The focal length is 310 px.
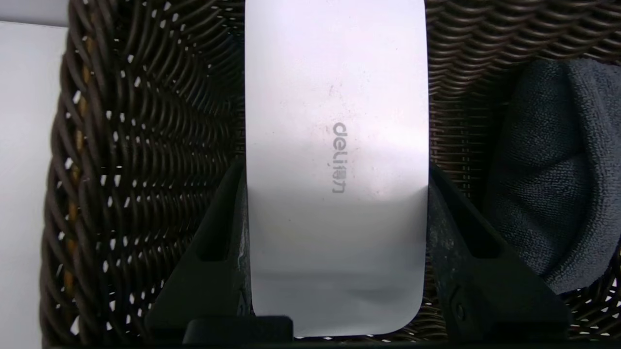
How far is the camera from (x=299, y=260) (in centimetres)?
11.2

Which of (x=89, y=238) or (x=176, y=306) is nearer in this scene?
(x=176, y=306)

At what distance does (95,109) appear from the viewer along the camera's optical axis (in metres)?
0.105

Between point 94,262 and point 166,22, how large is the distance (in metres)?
0.098

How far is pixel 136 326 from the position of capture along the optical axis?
4.81 inches

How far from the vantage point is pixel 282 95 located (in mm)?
109

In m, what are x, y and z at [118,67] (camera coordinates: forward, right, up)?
(0.113, -0.070, 0.040)

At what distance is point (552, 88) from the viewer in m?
0.152

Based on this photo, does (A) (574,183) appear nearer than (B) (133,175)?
No

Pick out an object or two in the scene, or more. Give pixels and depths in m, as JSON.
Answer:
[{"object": "dark grey cloth", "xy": [558, 170], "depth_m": 0.148}, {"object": "white tape dispenser", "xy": [335, 170], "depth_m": 0.110}]

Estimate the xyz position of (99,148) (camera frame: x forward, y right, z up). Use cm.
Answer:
(10.6, -7.2, 1.0)

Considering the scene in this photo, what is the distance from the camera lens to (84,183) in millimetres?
102

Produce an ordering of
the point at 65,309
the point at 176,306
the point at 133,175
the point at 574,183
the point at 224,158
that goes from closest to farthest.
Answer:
the point at 176,306
the point at 65,309
the point at 133,175
the point at 574,183
the point at 224,158

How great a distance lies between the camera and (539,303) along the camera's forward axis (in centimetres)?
7.2

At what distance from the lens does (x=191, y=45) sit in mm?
150

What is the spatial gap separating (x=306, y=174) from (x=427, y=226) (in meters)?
0.047

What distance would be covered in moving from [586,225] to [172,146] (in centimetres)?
19.4

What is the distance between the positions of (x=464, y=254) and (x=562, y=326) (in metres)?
0.025
